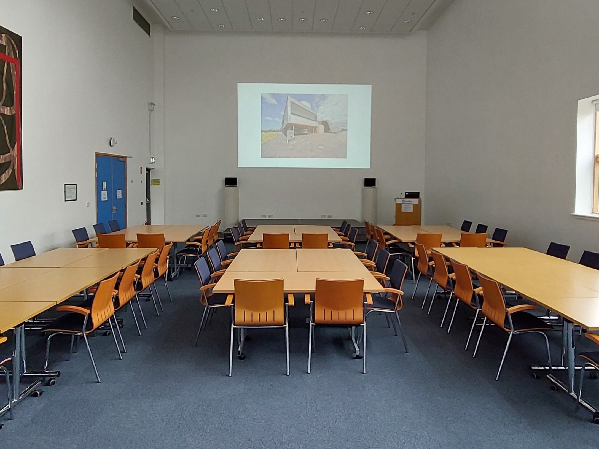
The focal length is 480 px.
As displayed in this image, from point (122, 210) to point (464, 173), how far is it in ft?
25.1

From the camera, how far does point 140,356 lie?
14.6 ft

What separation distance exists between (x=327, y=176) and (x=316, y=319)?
935cm

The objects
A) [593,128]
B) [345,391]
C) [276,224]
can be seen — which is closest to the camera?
[345,391]

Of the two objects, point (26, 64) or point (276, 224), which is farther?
point (276, 224)

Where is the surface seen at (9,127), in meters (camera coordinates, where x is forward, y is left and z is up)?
(6.25, 3.80, 1.27)

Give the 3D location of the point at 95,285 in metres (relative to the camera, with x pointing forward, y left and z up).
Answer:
(5.09, 2.18, -0.65)

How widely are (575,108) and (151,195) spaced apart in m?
10.2

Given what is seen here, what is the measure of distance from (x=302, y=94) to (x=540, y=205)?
7.34 meters

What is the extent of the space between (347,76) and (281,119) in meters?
2.15

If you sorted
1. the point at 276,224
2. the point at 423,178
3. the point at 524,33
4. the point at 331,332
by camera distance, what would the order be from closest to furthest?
the point at 331,332, the point at 524,33, the point at 276,224, the point at 423,178

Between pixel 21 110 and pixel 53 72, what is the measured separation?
49.7 inches

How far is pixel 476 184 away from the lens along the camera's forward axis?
386 inches

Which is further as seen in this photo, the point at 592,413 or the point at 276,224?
the point at 276,224

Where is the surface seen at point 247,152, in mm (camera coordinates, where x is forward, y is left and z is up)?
(13037, 1421, 1974)

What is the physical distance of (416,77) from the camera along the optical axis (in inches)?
515

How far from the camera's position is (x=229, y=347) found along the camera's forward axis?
4.64 meters

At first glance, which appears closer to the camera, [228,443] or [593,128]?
[228,443]

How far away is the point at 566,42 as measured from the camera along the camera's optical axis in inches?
262

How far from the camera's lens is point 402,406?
345cm

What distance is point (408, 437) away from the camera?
3026 millimetres

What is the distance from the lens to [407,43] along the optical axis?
512 inches

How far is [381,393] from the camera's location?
368 cm
